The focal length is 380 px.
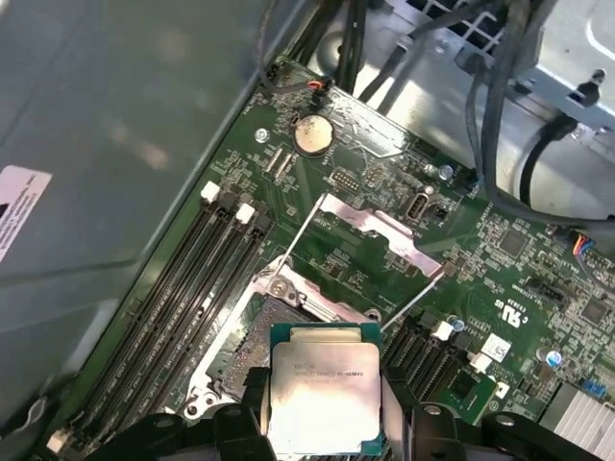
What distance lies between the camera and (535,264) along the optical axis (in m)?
0.206

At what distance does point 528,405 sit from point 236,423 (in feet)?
0.584

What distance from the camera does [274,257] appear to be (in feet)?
0.674

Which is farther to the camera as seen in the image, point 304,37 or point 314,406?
point 304,37

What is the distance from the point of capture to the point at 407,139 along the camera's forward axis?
0.206 metres

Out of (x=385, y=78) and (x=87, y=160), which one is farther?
(x=385, y=78)

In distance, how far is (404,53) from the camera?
0.220 metres

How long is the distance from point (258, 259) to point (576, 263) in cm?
17.3

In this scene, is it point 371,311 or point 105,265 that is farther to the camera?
point 371,311

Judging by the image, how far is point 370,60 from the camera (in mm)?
222

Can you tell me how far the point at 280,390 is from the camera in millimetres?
149

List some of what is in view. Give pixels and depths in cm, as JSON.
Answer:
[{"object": "bare socket", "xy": [245, 356], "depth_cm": 20.2}, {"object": "single silvery cover", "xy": [388, 230], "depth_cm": 20.6}]

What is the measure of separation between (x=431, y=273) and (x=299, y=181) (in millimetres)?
86

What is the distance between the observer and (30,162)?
0.307 feet

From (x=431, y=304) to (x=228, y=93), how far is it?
0.151m

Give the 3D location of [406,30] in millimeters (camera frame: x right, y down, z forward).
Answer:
(60, -120, 222)

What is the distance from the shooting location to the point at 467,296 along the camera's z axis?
20.6 centimetres

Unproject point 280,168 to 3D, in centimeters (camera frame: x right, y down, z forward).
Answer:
(-1.4, -3.6, 20.5)
